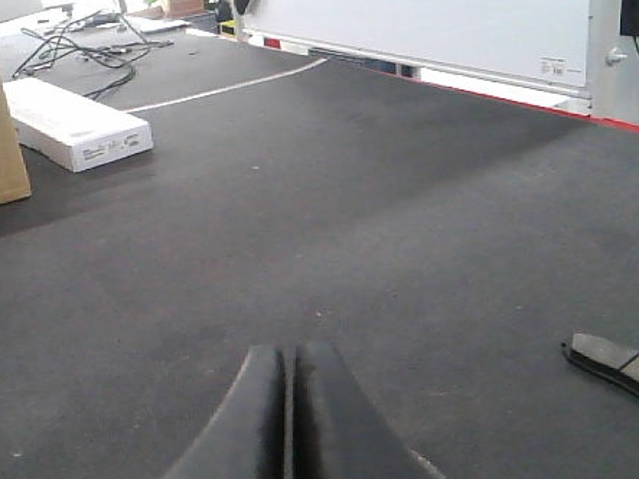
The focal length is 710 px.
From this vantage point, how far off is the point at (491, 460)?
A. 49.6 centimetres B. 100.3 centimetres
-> A. 49.6 centimetres
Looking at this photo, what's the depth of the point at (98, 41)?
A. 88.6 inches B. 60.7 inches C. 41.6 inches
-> A. 88.6 inches
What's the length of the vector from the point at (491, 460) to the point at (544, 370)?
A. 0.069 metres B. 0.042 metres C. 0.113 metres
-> C. 0.113 metres
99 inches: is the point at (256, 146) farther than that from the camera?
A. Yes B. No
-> B. No
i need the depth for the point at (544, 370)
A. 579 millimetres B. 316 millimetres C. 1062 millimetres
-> A. 579 millimetres
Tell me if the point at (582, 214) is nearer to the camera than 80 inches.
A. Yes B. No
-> A. Yes
